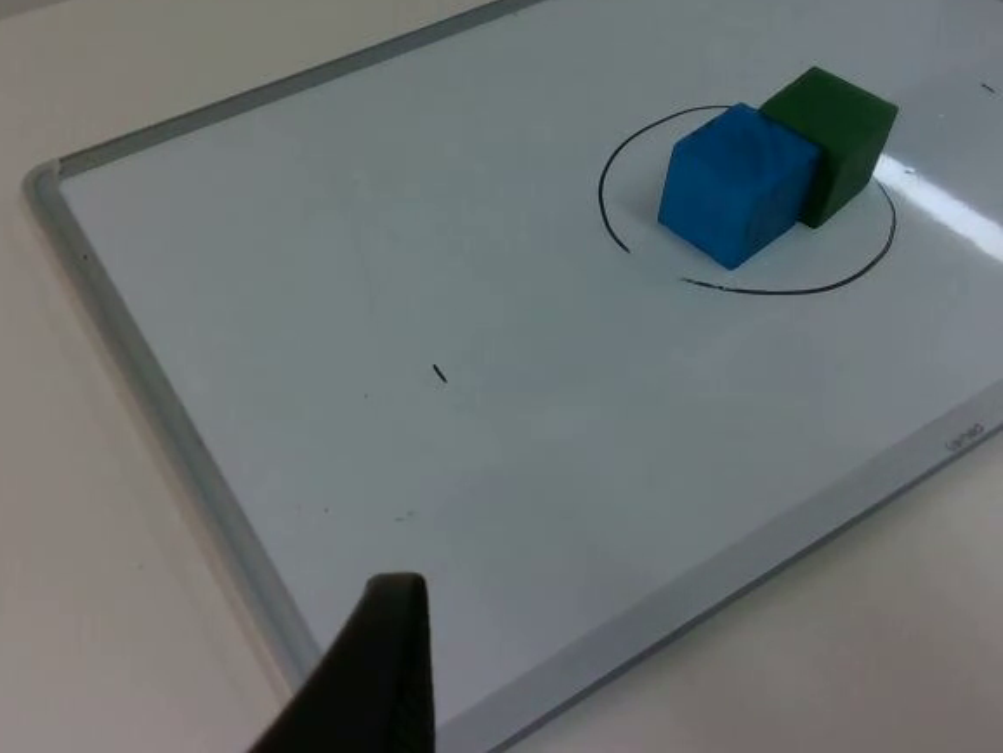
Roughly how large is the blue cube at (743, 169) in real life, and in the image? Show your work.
True span ≈ 6.8 cm
Edge pixels: (697, 247), (772, 122)
Span in pixels = √((772 - 697)² + (247 - 122)²) = 146 px
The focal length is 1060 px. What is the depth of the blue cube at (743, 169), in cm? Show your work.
Depth = focal length · true span / span in pixels = 1060 · 6.8 / 146 = 49.4 cm
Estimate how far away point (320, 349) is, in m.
0.494
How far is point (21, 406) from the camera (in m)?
0.476
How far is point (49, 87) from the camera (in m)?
0.626
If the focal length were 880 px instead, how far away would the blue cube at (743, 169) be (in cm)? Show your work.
Depth = focal length · true span / span in pixels = 880 · 6.8 / 146 = 41.0 cm
